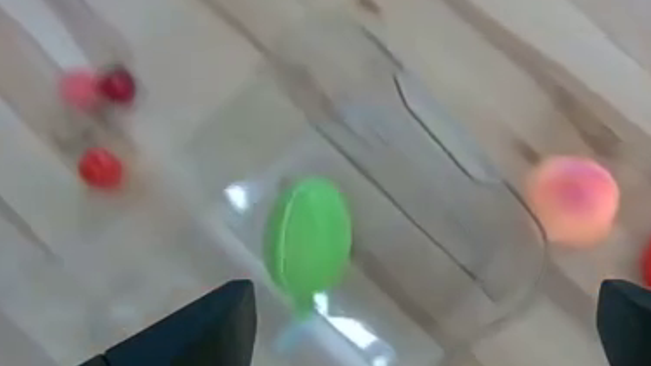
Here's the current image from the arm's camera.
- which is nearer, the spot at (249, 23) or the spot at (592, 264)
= spot at (592, 264)
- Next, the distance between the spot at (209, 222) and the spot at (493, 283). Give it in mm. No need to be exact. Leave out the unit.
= 184
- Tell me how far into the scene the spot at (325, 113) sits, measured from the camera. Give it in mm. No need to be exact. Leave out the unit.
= 373
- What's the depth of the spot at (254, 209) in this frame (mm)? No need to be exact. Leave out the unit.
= 370
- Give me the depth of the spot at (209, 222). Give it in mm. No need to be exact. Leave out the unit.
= 372
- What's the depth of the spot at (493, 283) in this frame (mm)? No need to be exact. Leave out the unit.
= 343
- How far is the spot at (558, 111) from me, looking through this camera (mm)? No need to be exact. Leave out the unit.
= 353
